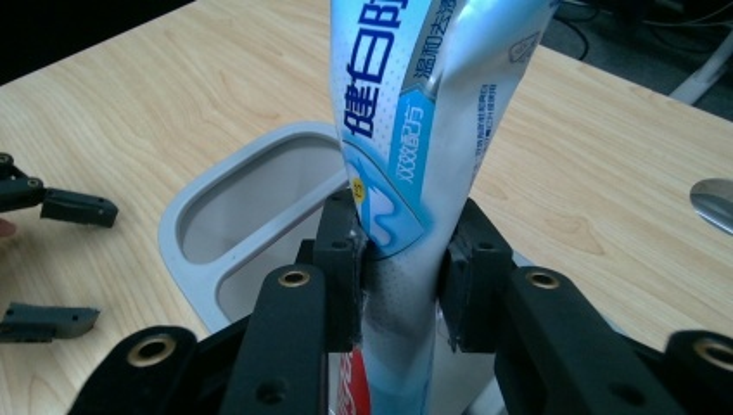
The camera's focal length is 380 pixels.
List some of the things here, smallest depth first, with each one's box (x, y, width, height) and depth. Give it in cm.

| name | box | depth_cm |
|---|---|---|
| gray plastic container | [159, 123, 344, 290] | 14.5 |
| shiny metal object | [690, 178, 43, 57] | 25.6 |

